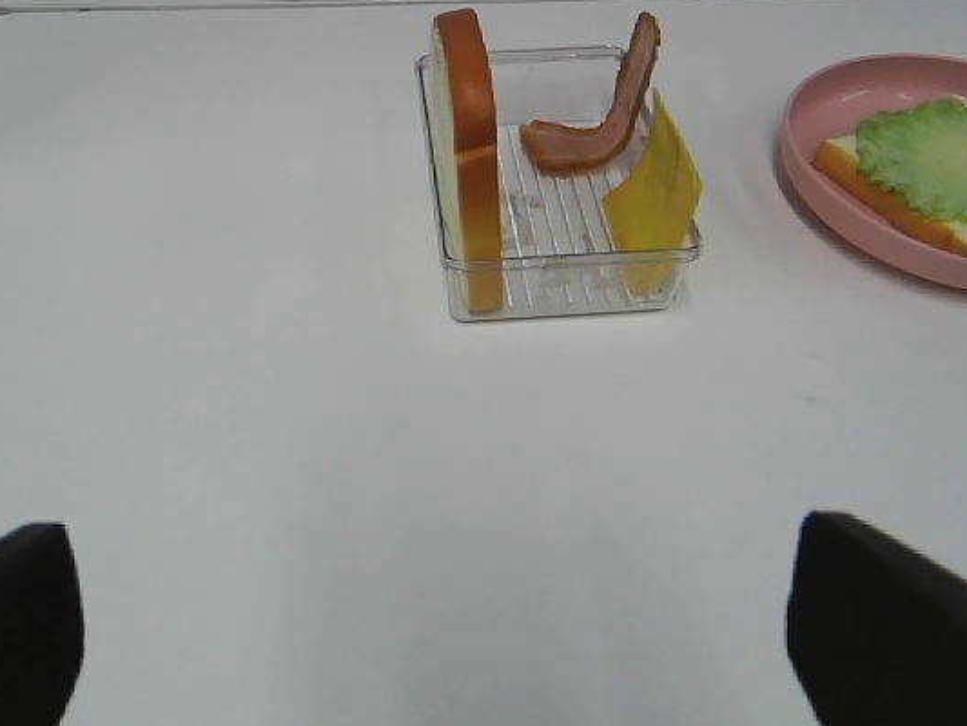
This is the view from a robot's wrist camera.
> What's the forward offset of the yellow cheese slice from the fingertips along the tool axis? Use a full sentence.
Projected onto the approach axis, the distance from the fingertips to the yellow cheese slice comes to 39.0 centimeters.
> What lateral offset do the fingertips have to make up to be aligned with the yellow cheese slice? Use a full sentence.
The arm's lateral step to align the jaws with the yellow cheese slice is 12.5 centimeters to the right.
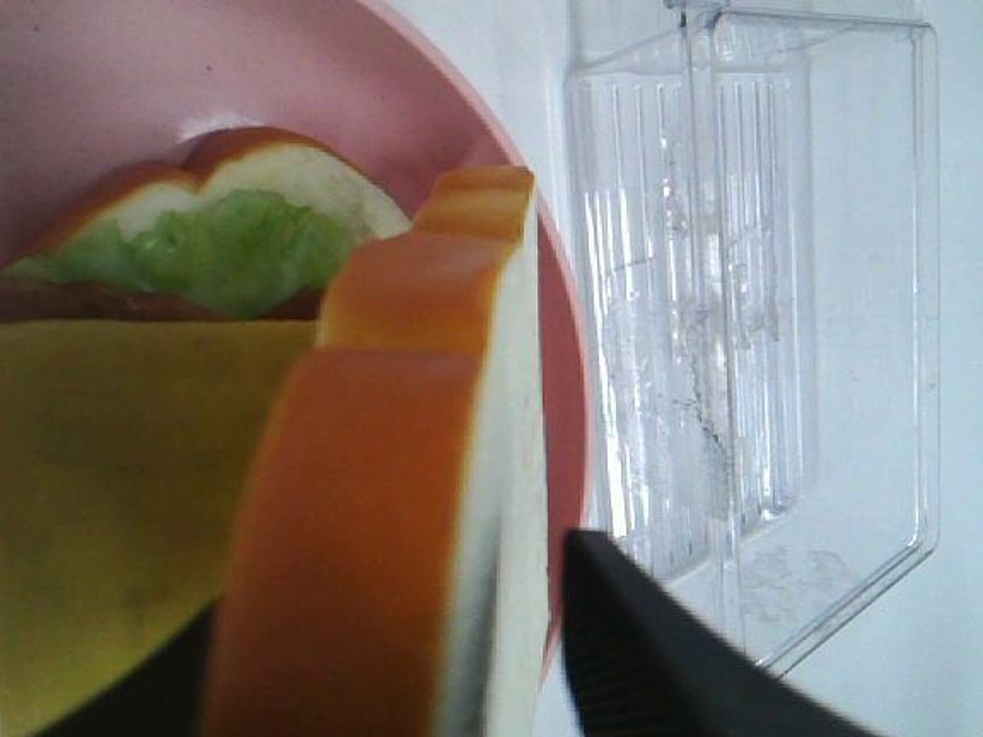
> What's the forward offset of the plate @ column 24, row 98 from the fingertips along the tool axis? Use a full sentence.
Projected onto the approach axis, the distance from the fingertips to the plate comes to 5.5 centimeters.
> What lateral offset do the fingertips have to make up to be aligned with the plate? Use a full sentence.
The arm's lateral step to align the jaws with the plate is 7.0 centimeters to the left.
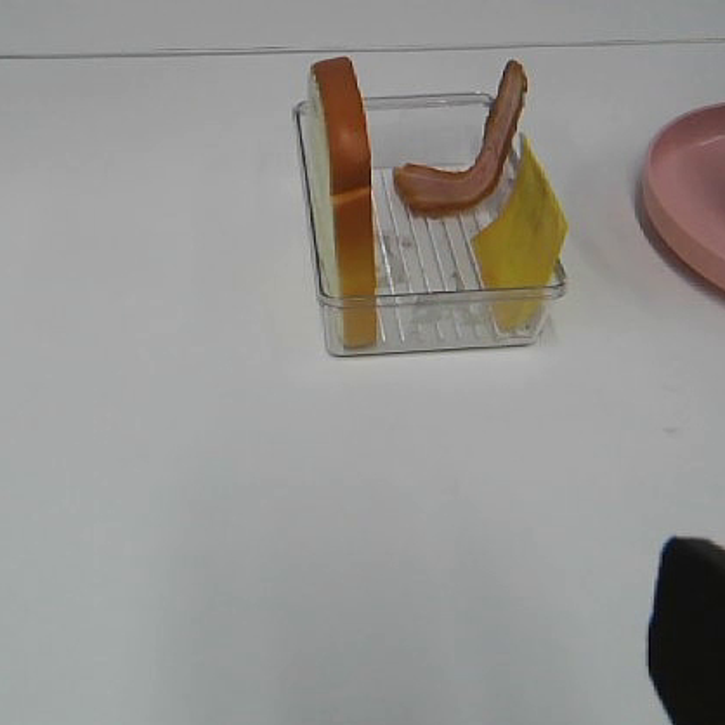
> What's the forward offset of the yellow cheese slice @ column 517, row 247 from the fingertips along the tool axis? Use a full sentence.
Projected onto the approach axis, the distance from the fingertips to the yellow cheese slice @ column 517, row 247 comes to 39.1 centimeters.
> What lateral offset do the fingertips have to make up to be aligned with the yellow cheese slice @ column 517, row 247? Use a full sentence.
The arm's lateral step to align the jaws with the yellow cheese slice @ column 517, row 247 is 12.5 centimeters to the right.
